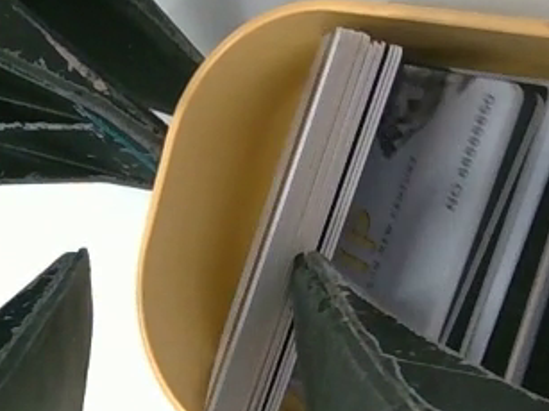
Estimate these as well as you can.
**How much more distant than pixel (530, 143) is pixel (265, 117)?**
3.3 centimeters

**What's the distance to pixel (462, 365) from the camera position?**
9.3 centimeters

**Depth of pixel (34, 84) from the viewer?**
18.5 centimeters

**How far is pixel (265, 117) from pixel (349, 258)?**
4.2 centimeters

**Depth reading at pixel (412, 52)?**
17.0 centimeters

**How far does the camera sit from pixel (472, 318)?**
15.8 centimeters

